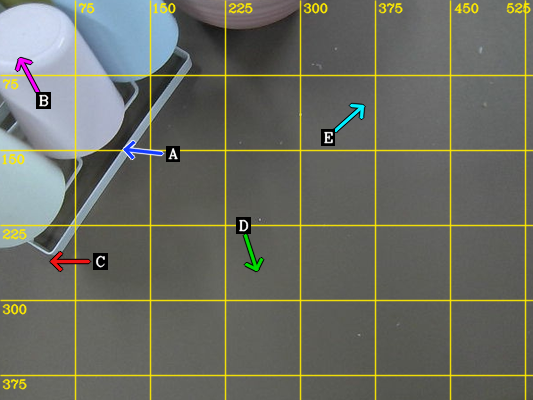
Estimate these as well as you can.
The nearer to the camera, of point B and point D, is point B.
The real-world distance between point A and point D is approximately 16.6 cm.
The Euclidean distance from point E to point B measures 29.1 cm.
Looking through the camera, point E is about 40.9 cm away.
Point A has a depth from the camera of 38.7 cm.
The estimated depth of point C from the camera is 37.2 cm.
